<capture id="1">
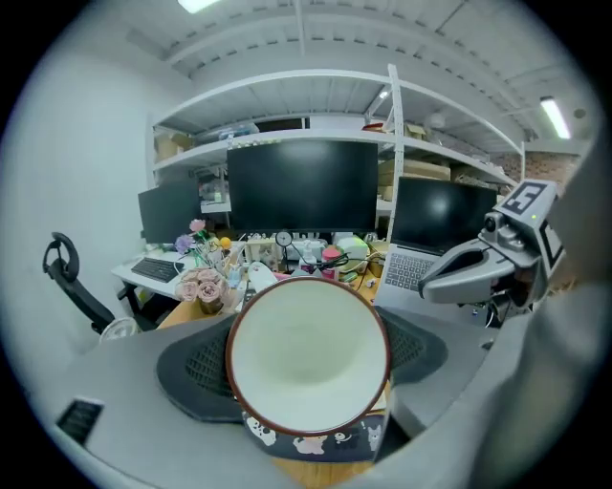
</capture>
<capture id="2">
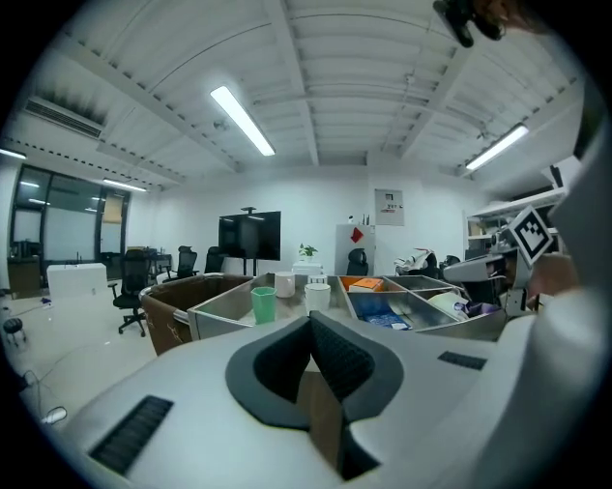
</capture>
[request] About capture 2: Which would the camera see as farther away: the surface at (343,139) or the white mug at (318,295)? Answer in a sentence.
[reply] That would be the surface at (343,139).
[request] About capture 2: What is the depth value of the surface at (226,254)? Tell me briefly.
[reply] Depth: 2216 millimeters.
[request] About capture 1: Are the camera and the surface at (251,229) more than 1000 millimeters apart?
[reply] no
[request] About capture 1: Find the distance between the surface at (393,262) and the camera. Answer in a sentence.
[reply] The depth is 427 millimeters.
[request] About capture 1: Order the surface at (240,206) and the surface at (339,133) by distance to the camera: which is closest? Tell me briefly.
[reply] Looks like the surface at (240,206).
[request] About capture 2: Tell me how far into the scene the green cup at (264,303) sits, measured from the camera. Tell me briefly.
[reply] Maybe 338 millimeters.
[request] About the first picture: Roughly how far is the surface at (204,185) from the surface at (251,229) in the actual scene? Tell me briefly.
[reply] Somewhere around 1313 millimeters.
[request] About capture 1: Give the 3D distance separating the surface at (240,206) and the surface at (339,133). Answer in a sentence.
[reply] That's roughly 672 millimeters.
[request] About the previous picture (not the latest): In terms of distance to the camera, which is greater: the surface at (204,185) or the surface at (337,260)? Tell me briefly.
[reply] the surface at (204,185)
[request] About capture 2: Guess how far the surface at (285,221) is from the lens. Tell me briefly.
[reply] About 2452 millimeters from the camera.
